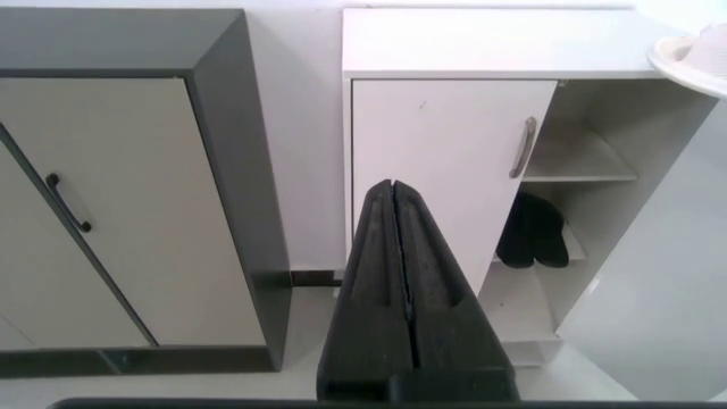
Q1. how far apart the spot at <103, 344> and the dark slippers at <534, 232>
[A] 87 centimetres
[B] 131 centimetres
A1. [A] 87 centimetres

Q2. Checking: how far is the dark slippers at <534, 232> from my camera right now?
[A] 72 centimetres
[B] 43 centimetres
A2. [A] 72 centimetres

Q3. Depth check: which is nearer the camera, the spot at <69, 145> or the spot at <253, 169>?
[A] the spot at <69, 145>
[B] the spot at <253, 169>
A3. [A] the spot at <69, 145>

